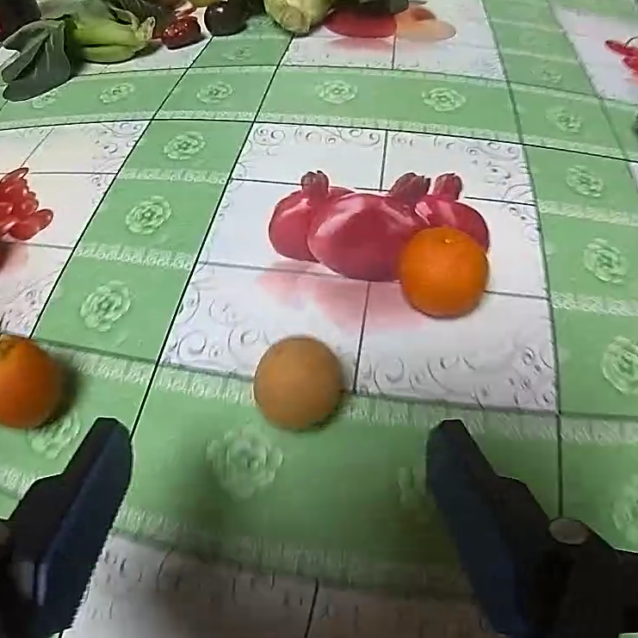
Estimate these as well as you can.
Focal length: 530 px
Listing the tan round fruit located at (x=300, y=386) and the orange located at (x=443, y=269) by position from left to right, someone accidentally reversed the order. Which ended up last, the tan round fruit located at (x=300, y=386) or the orange located at (x=443, y=269)?
(A) the orange
(B) the tan round fruit
(B)

Does a band rising from the image's bottom edge touch the tan round fruit located at (x=300, y=386) before it touches the orange located at (x=443, y=269)?
(A) no
(B) yes
(B)

If you ran np.fliplr on the photo, which side would the orange located at (x=443, y=269) appear on, left or right?
(A) right
(B) left
(B)

